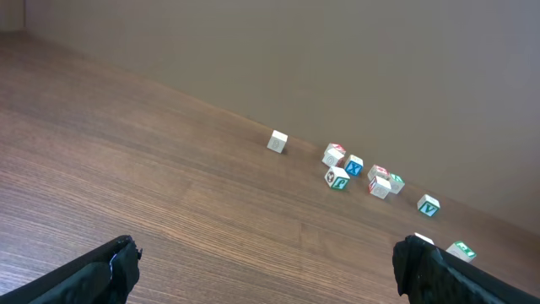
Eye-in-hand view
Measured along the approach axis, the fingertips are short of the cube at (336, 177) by 35.8 centimeters.
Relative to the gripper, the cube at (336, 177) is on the right.
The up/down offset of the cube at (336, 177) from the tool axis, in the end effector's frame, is 18.8 centimeters down.
